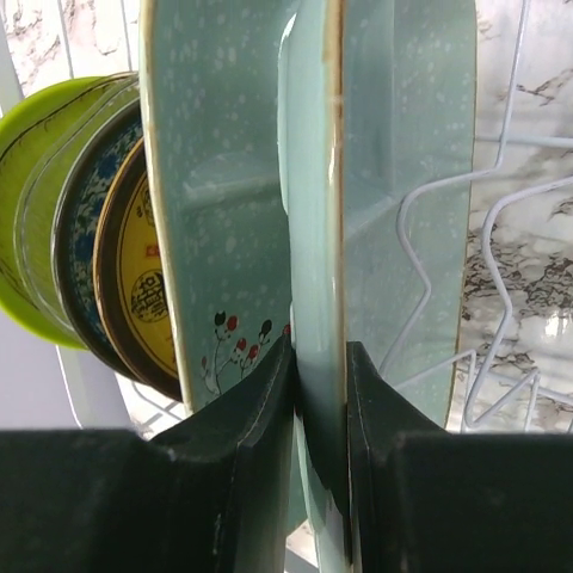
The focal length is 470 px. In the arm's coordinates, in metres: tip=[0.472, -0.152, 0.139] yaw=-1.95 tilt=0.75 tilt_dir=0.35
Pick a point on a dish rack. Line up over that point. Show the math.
Dish rack: at (499, 382)
Where the gripper would land: (377, 312)
Gap right in the image ~ 0.031 m
Gap up in the image ~ -0.066 m
Image right, in the arm's axes = (cos(yaw), sin(yaw)) = (cos(-1.95), sin(-1.95)) = (-0.370, -0.929)
Image up, in the arm's axes = (-sin(yaw), cos(yaw)) = (0.929, -0.370)
Move = gap right * image right + gap up * image up = 0.031 * (-0.370, -0.929) + (-0.066) * (0.929, -0.370) = (-0.073, -0.004) m
Goal = tip + move = (0.472, -0.152) + (-0.073, -0.004) = (0.399, -0.156) m
Distance to move = sqrt((-0.073)**2 + (-0.004)**2) = 0.073 m
Lined up before moving (within 0.02 m)? 0.073 >= 0.02, so no
